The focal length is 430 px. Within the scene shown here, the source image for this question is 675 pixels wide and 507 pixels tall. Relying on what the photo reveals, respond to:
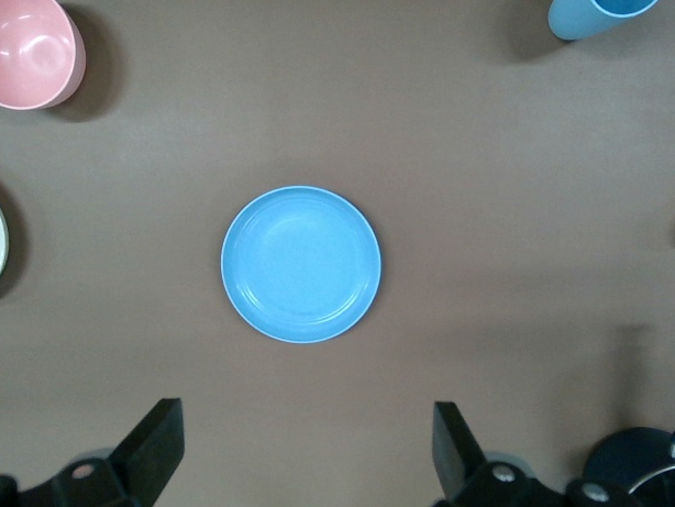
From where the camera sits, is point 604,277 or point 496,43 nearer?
point 496,43

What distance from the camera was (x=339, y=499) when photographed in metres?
0.607

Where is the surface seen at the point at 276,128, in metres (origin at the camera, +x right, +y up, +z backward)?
(-0.076, 0.156, -0.530)

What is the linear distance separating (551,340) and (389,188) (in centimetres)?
29.7

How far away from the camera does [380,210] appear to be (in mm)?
542

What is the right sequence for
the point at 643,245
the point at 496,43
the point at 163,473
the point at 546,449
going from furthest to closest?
1. the point at 546,449
2. the point at 643,245
3. the point at 496,43
4. the point at 163,473

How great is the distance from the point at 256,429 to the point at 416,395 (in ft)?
0.747

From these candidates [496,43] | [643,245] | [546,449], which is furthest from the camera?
[546,449]

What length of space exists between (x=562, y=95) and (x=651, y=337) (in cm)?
34.0

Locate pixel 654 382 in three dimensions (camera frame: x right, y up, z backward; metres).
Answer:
(0.431, -0.175, -0.568)

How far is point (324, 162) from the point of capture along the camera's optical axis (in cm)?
53.5

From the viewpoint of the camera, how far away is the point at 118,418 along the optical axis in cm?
59.7

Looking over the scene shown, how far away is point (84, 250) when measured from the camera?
0.561 metres

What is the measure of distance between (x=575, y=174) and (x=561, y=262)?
112 mm

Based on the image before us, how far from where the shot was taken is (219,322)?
1.874 feet

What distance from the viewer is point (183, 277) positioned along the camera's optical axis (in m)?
0.563

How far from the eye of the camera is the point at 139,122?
0.533m

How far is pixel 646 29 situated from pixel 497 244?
30.5 centimetres

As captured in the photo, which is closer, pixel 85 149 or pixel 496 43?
pixel 496 43

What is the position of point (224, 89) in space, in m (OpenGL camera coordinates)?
(-0.139, 0.202, -0.524)

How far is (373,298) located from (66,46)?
483mm

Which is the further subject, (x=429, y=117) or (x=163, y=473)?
(x=429, y=117)

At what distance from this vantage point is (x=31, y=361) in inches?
23.12
